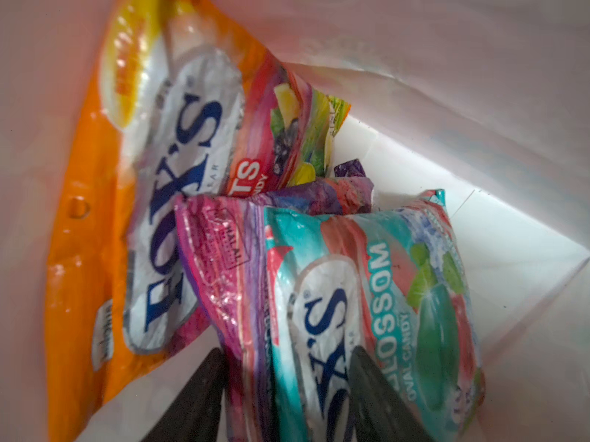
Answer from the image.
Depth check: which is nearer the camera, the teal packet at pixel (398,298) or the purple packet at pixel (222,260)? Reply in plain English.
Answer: The purple packet is the nearer one.
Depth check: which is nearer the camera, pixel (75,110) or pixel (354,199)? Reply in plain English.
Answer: Pixel (75,110) is the nearer one.
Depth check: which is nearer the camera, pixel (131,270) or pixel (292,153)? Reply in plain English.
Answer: Pixel (131,270) is the nearer one.
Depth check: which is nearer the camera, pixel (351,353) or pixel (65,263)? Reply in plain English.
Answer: Pixel (65,263) is the nearer one.
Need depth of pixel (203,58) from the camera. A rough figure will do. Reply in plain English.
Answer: It's roughly 70 mm from the lens.
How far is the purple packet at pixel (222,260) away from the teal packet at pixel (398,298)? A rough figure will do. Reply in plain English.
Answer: Roughly 74 mm in a straight line.
